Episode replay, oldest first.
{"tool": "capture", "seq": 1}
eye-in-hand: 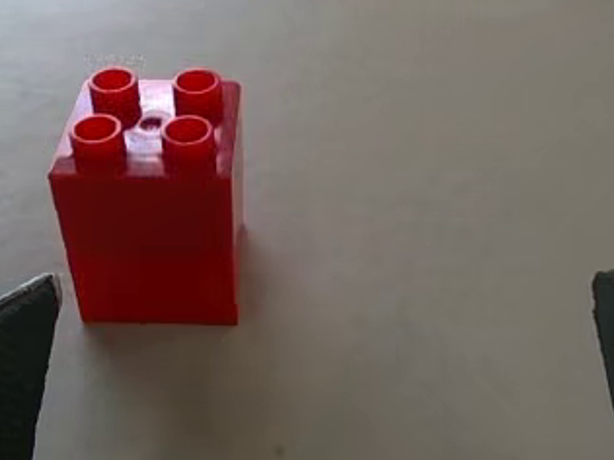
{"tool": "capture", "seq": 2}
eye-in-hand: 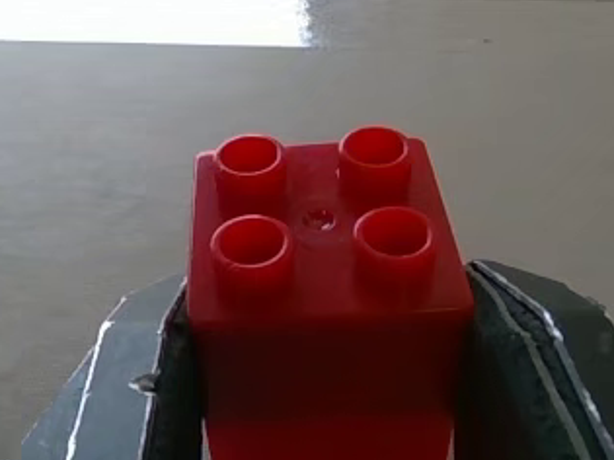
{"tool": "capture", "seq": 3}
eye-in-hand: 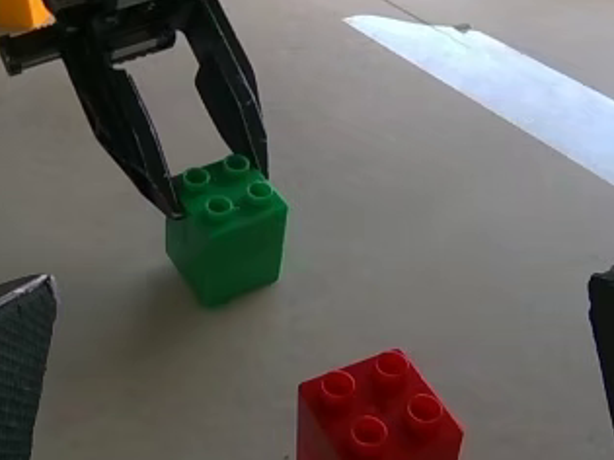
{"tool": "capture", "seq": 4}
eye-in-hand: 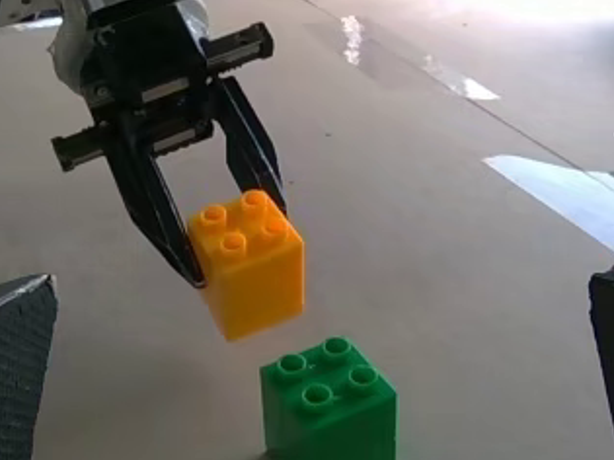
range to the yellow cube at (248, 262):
265 millimeters
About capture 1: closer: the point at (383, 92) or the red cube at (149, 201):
the red cube at (149, 201)
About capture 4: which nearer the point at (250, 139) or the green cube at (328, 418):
the green cube at (328, 418)
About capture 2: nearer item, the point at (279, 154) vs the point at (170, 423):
the point at (170, 423)
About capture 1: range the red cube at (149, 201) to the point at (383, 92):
96 millimeters
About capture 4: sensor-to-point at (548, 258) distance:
347 millimeters
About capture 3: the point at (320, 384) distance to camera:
194 millimeters
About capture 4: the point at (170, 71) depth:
284 millimeters
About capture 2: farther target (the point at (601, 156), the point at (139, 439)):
the point at (601, 156)
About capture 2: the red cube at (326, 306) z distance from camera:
81 millimeters
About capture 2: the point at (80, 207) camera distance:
157 millimeters
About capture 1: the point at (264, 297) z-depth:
157 millimeters
